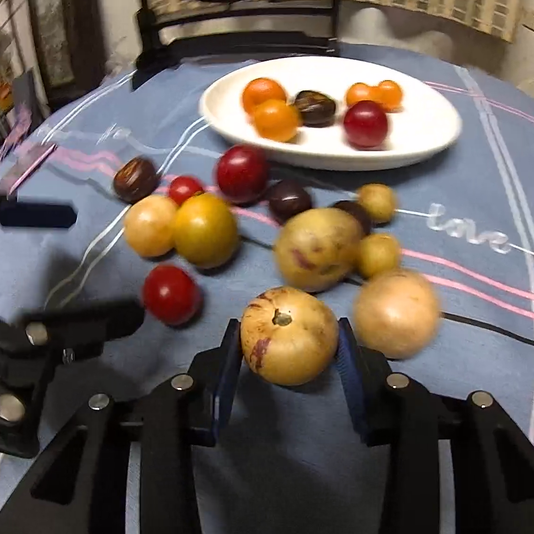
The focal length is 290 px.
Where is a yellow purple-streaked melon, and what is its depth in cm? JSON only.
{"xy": [289, 336], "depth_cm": 10.1}
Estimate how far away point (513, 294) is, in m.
0.143
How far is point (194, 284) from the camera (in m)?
0.138
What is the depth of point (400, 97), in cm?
26.1
